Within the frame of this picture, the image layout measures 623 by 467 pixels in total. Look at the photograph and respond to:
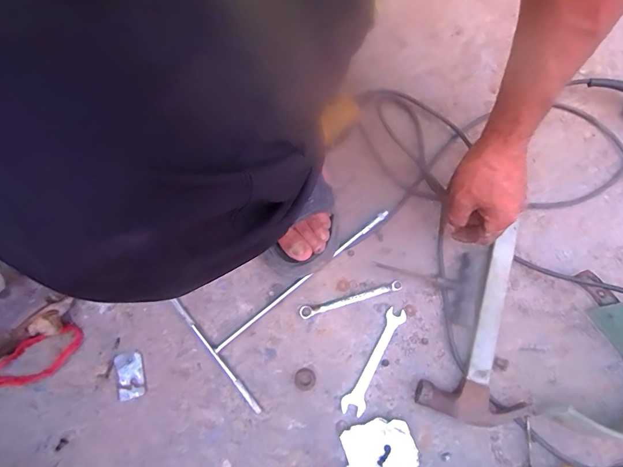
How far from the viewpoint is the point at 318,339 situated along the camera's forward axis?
1.674ft

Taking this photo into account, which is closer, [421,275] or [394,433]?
[394,433]

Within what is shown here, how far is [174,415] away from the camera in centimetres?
47.2

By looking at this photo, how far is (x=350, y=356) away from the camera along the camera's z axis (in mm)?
504

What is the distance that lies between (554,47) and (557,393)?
0.402 meters

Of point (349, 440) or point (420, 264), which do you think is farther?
point (420, 264)

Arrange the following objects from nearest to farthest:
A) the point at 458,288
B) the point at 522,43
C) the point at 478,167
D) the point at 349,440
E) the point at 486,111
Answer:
1. the point at 522,43
2. the point at 478,167
3. the point at 349,440
4. the point at 458,288
5. the point at 486,111

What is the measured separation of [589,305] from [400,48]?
0.465 meters

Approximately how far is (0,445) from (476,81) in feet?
2.649

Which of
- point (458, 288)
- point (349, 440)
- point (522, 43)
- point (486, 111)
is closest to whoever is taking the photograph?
point (522, 43)

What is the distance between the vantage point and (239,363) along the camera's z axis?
19.54 inches

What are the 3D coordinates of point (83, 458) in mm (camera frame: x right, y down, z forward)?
(-264, 260, 459)

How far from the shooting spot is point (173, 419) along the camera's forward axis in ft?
1.547

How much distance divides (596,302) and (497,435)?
21.5 centimetres

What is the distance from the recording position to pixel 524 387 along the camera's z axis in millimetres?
494

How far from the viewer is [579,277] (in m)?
0.510

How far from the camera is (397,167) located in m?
0.579

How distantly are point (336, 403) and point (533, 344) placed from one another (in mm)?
265

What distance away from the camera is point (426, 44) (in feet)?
2.123

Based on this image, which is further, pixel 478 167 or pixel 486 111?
pixel 486 111

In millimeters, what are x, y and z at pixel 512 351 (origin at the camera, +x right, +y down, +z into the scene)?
(258, 152, 511)

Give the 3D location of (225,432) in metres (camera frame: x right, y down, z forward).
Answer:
(-0.101, 0.235, 0.470)

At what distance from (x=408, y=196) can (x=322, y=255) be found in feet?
0.524
